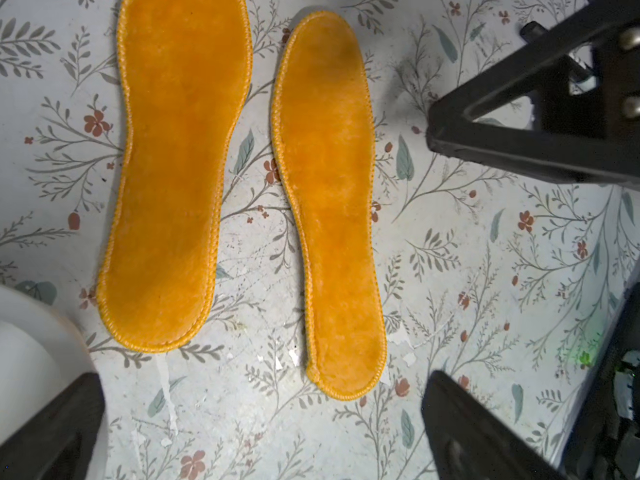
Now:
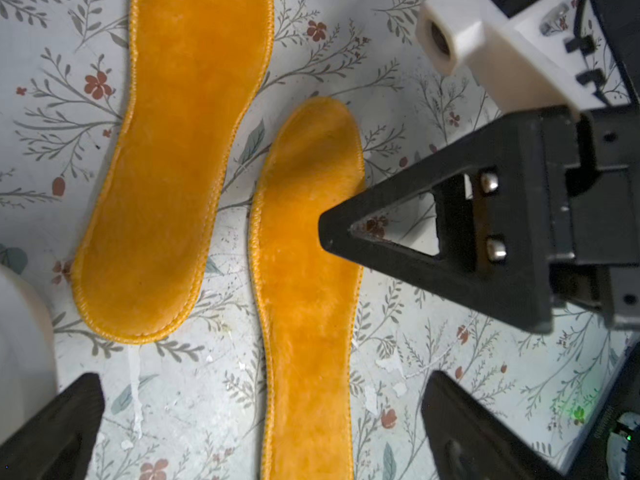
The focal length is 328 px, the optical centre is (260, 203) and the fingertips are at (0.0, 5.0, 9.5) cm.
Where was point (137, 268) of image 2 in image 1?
[155, 284]
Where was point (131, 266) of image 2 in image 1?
[149, 283]
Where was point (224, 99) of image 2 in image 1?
[214, 117]
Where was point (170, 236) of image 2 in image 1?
[180, 251]
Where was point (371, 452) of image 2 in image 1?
[389, 419]
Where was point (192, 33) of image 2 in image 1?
[176, 61]
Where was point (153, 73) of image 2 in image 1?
[146, 104]
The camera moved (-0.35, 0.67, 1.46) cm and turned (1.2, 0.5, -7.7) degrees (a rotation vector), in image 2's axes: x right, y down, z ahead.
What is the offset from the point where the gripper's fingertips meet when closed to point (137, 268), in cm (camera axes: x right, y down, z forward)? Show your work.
Same point in image 1: (155, 284)
Lens distortion: small
Without the rotation = (155, 284) rotated by (-1.2, -0.5, 7.7) degrees = (141, 276)
Disparity in y = 276 - 268 = 8 px, too small to triangulate
Depth by eye ≈ 15.7 cm
Right of the camera ≈ -5.9 cm
Down from the camera ≈ 2.9 cm
Offset = (right, down, depth) - fingertips = (-5.9, 2.9, 15.7) - (0.0, 5.0, 9.5) = (-5.9, -2.1, 6.2) cm
Between the fingers? no
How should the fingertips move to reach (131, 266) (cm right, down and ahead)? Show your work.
Same point in image 1: (149, 283)
Lens distortion: small
Without the rotation = (149, 283) rotated by (-1.2, -0.5, 7.7) degrees = (135, 275)
Disparity in y = 275 - 266 = 9 px, too small to triangulate
Depth by eye ≈ 15.6 cm
Right of the camera ≈ -6.1 cm
Down from the camera ≈ 2.8 cm
Offset = (right, down, depth) - fingertips = (-6.1, 2.8, 15.6) - (0.0, 5.0, 9.5) = (-6.1, -2.2, 6.1) cm
Between the fingers? no
